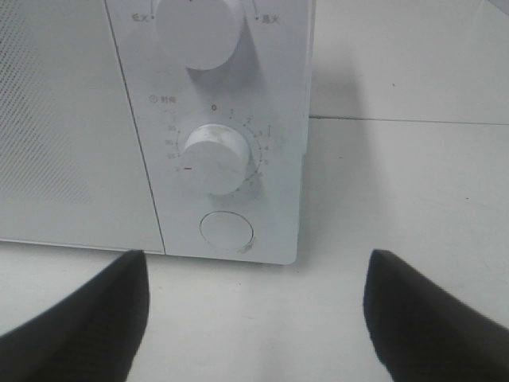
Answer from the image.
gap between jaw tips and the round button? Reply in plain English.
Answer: 0.144m, roughly.
